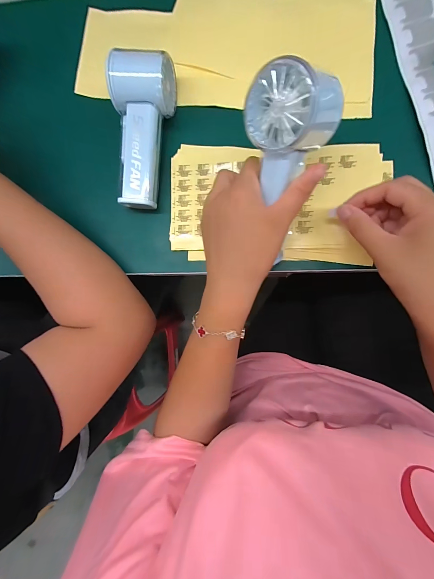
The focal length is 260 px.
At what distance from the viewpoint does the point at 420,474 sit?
0.17m

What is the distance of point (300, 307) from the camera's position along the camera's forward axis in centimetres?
48.2

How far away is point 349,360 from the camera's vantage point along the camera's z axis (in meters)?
0.42

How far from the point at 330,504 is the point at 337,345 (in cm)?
28.9

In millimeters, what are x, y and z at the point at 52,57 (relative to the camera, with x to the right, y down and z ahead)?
(-221, -313, 356)

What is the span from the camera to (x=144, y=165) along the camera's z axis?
0.28 meters

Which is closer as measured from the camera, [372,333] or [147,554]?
[147,554]

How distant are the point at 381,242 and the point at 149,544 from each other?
289 mm

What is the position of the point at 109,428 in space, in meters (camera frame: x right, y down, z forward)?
(-0.211, 0.271, 0.516)

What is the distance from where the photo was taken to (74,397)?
22.9 centimetres

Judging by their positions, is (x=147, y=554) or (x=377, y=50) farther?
(x=377, y=50)

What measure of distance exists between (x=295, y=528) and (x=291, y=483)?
0.03 meters

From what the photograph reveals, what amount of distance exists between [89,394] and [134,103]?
290mm

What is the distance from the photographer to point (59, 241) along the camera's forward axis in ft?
0.84

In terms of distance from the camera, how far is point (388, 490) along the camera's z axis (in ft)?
0.57

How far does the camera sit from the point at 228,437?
0.747 ft

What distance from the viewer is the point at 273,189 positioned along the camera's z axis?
0.712 feet

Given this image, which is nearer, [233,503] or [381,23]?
[233,503]

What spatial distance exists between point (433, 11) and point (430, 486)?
0.44 m

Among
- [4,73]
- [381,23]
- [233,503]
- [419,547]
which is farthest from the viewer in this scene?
[4,73]

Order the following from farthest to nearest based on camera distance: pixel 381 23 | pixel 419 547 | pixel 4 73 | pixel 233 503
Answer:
pixel 4 73
pixel 381 23
pixel 233 503
pixel 419 547

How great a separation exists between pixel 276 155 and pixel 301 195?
0.121ft

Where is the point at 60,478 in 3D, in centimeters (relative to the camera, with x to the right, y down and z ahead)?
(-23.7, 28.7, 40.1)
